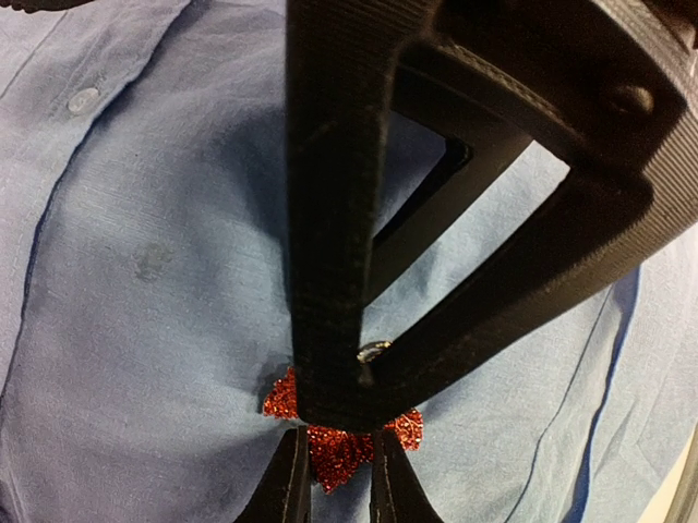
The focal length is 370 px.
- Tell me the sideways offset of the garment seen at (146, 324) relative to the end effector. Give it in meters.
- Just about 0.049 m left.
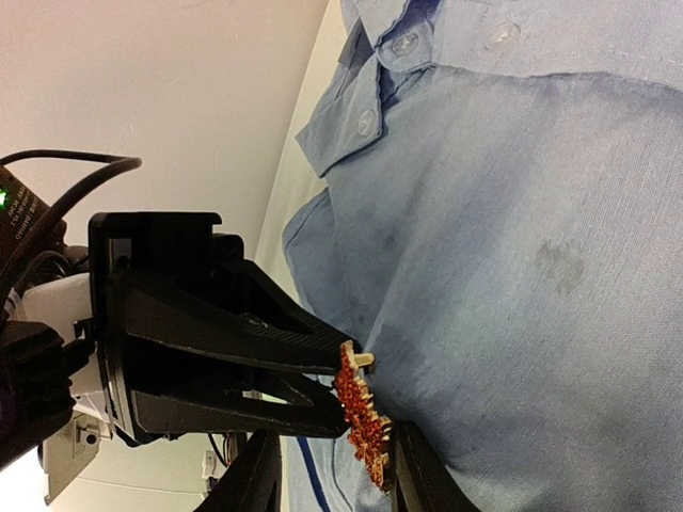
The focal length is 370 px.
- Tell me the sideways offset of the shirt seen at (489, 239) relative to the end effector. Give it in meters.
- Just about 0.039 m right.
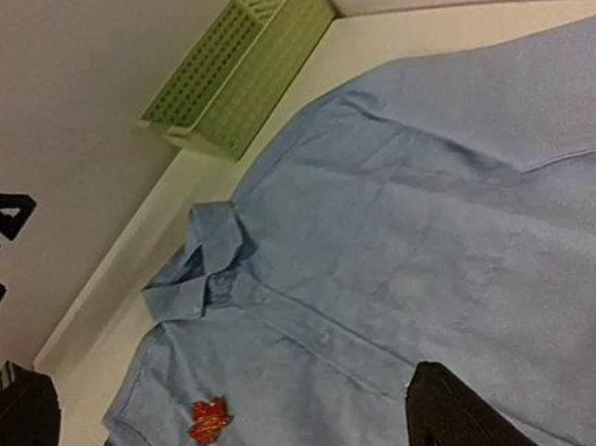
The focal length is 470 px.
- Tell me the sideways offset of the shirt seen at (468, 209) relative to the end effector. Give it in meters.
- Just about 0.175 m right.
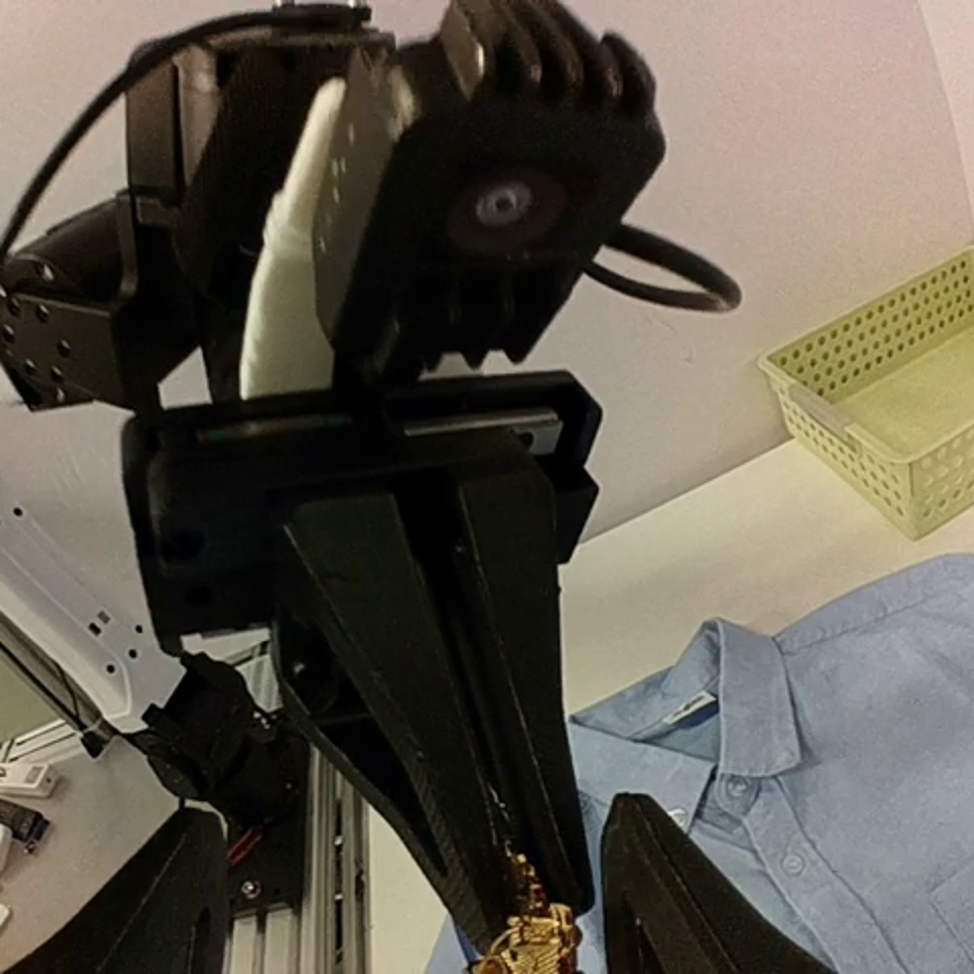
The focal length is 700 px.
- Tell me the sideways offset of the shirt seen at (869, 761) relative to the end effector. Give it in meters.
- Just about 0.257 m right.
